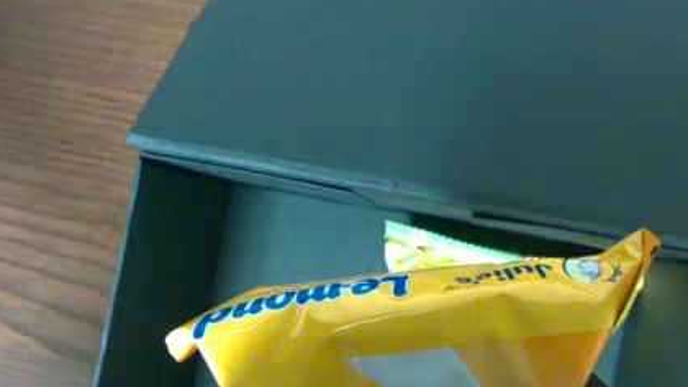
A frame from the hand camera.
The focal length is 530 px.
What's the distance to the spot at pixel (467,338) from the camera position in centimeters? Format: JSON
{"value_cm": 6.8}
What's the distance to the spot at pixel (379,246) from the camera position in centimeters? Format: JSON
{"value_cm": 25.2}
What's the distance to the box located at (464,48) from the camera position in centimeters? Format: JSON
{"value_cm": 19.7}
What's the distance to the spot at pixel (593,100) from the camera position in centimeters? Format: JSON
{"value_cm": 17.6}
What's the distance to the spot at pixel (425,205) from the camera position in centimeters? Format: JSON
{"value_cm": 17.9}
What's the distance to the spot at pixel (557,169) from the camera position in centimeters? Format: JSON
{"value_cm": 16.3}
